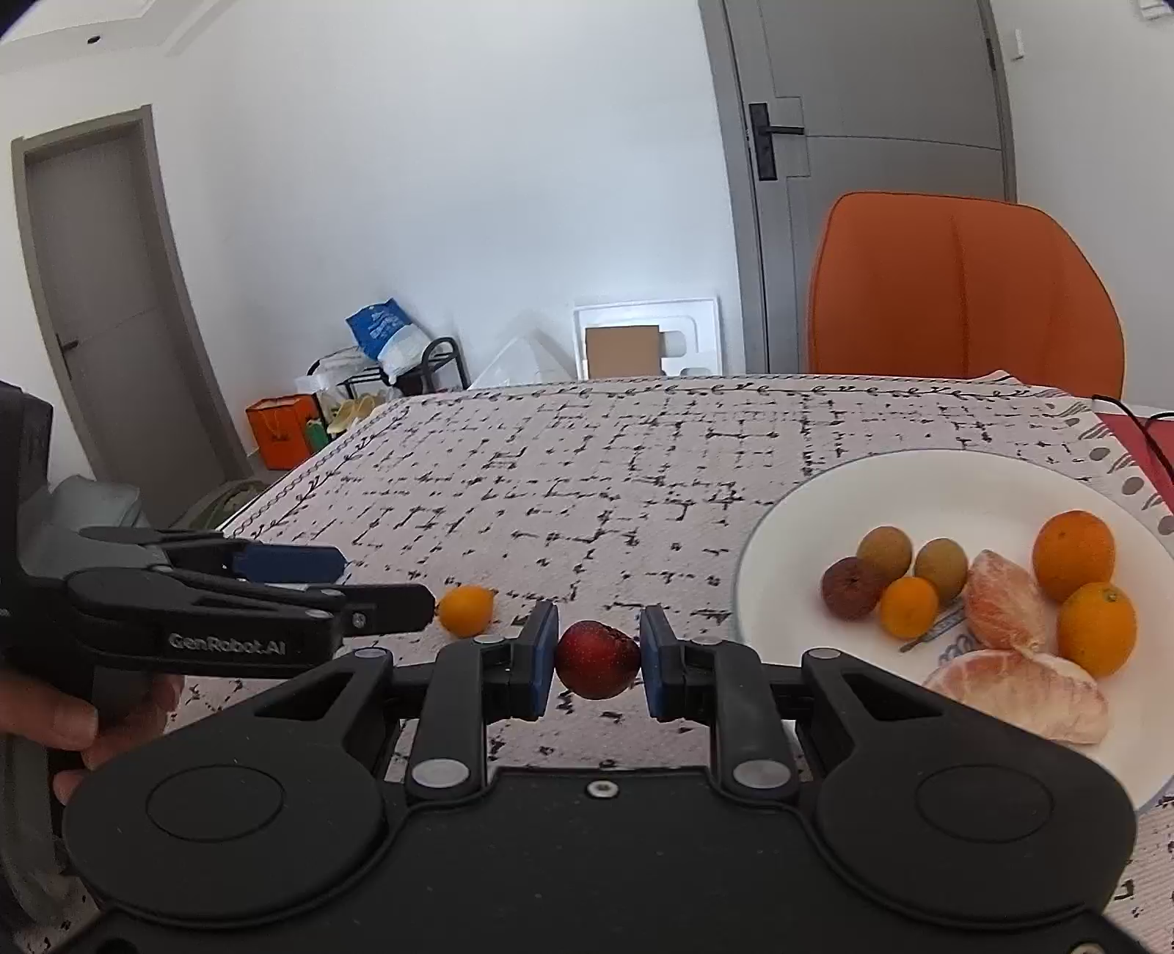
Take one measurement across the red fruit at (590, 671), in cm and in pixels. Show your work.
Physical size ≈ 1.8 cm
Edges: (578, 696), (612, 627)
Size in the image = sqrt((612 - 578)^2 + (696 - 627)^2) = 77 px
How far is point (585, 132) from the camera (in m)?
1.399
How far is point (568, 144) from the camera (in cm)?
143.3
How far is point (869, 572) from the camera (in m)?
0.197
